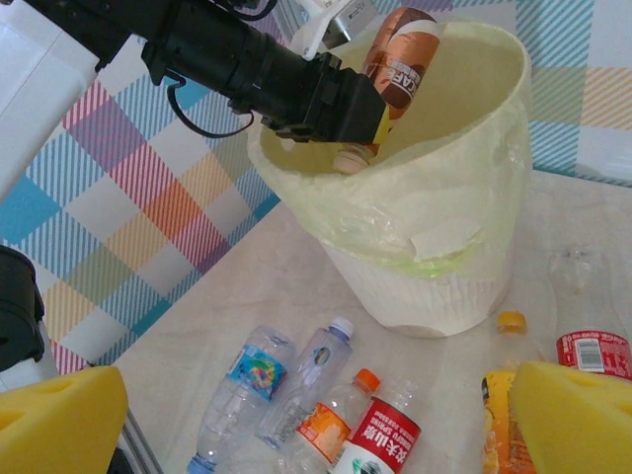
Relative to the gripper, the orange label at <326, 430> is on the right.
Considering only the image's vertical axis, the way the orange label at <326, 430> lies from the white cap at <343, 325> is down.
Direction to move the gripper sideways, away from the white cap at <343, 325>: left.
